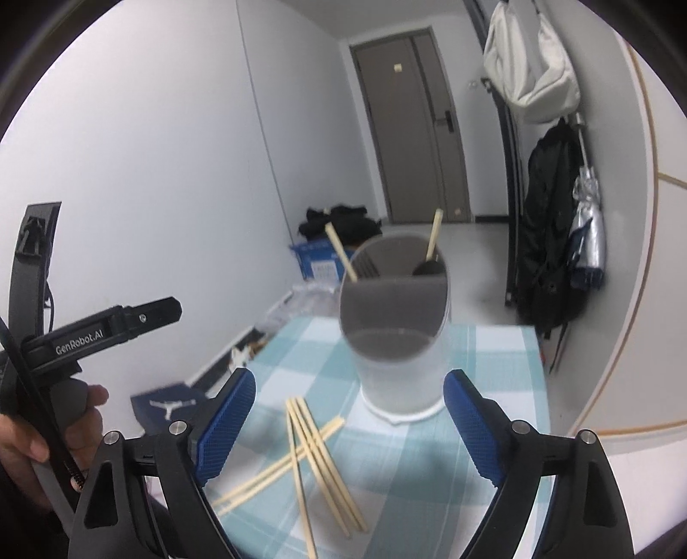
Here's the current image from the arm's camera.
Question: distance camera the spot at (290, 491)
Answer: roughly 22 centimetres

Question: So how far is the translucent round utensil holder at (399, 370) from the black backpack at (545, 241)?
Answer: roughly 44 centimetres

Question: Range to the dark-headed utensil at (425, 269)?
Answer: roughly 26 centimetres

Question: Is the gap between the camera and the translucent round utensil holder at (399, 370) smaller than 50 centimetres? Reply YES or NO.
Answer: YES

Question: So how far away from us is the black backpack at (545, 241) in this picture?
Answer: roughly 42 centimetres

Question: What's the camera depth reading for the spot at (191, 438)?
Answer: roughly 7 centimetres

Question: How far is the spot at (214, 97) away from the spot at (167, 353)?
Answer: roughly 118 centimetres

